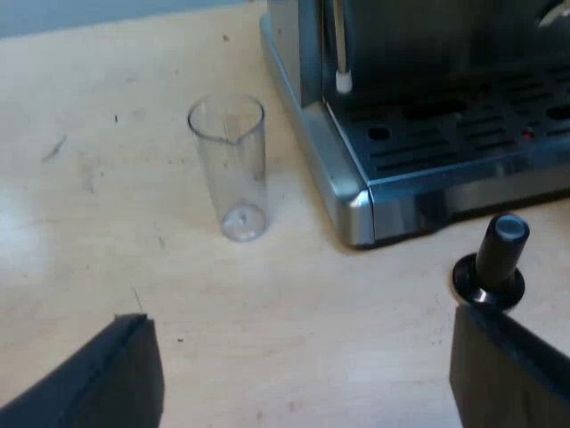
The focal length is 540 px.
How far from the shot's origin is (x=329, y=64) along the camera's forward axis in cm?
43.8

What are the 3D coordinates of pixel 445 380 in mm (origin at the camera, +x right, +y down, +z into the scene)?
(99, 99, 351)

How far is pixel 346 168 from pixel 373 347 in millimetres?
133

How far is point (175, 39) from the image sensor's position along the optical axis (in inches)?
25.37

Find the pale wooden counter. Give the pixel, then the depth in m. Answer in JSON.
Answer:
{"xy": [90, 223], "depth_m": 0.453}

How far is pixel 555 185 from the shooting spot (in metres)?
0.425

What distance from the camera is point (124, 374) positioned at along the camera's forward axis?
0.316 ft

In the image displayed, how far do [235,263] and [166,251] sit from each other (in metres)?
0.057

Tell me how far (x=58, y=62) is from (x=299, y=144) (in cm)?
32.3

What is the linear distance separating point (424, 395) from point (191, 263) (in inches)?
7.71

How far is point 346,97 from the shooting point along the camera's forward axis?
18.26 inches

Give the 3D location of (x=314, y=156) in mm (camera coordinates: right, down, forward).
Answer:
(18, -57, 433)

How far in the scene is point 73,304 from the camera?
40.0 cm

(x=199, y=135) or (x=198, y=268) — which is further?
(x=198, y=268)

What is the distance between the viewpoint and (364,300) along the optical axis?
1.289 ft

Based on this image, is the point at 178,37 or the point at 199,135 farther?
the point at 178,37

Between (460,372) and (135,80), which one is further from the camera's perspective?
(135,80)

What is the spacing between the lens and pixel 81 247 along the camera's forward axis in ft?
1.429
